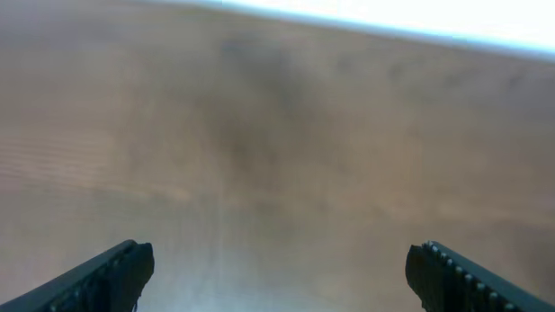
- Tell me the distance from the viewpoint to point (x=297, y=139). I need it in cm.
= 45.2
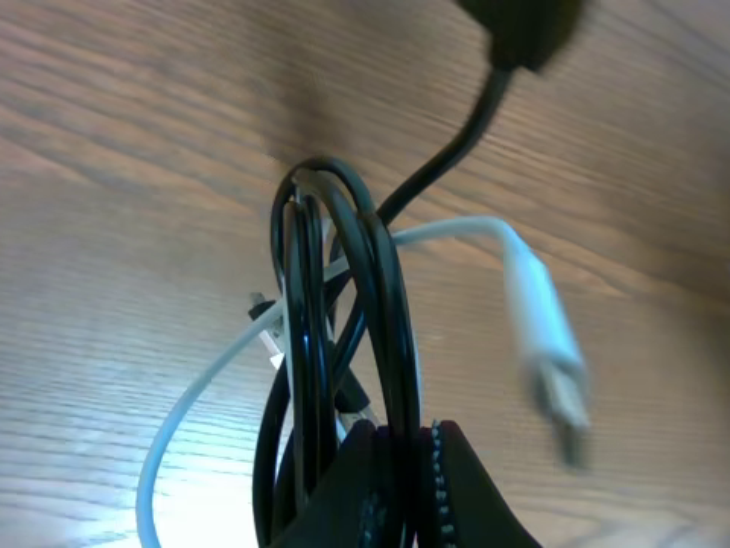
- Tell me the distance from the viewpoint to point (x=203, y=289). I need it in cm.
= 29.2
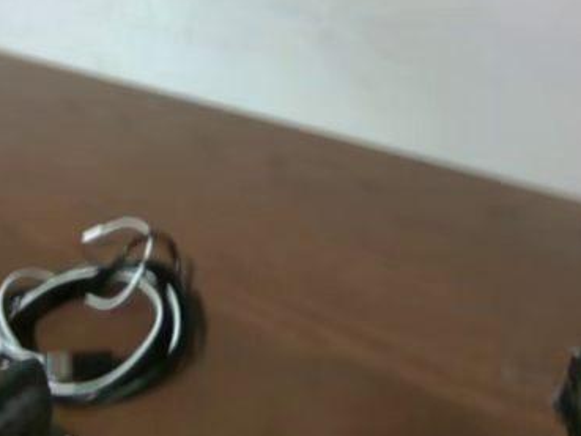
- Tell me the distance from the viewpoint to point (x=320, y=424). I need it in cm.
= 29.3
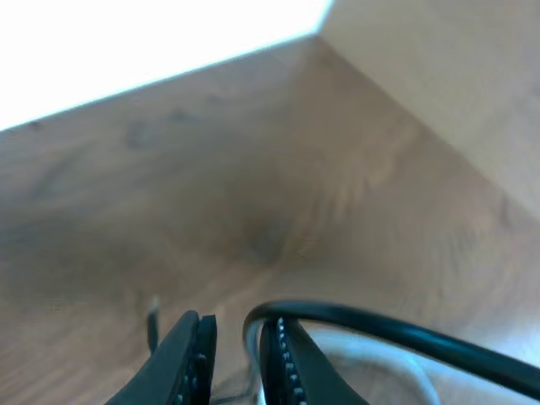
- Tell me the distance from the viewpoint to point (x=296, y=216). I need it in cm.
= 52.0
